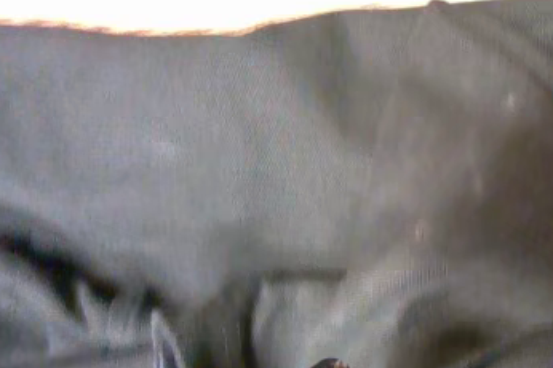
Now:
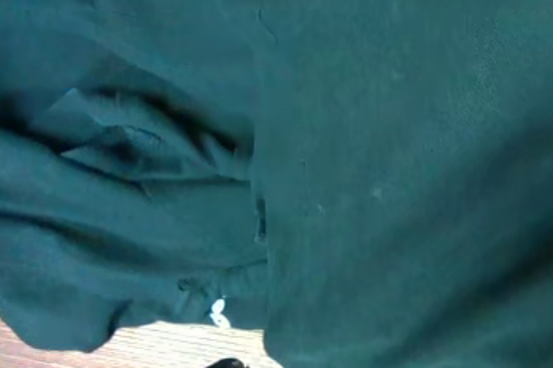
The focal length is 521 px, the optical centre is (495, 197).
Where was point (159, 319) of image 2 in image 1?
out of view
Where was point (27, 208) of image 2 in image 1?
out of view
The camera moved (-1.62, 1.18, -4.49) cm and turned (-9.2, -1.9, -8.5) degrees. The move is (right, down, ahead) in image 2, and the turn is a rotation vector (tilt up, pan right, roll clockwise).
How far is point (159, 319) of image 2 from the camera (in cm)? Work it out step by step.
Same point in image 1: out of view, so can't triangulate
Estimated depth ≈ 30.0 cm
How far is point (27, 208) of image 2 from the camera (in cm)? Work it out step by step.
Same point in image 1: out of view, so can't triangulate
Estimated depth ≈ 27.4 cm
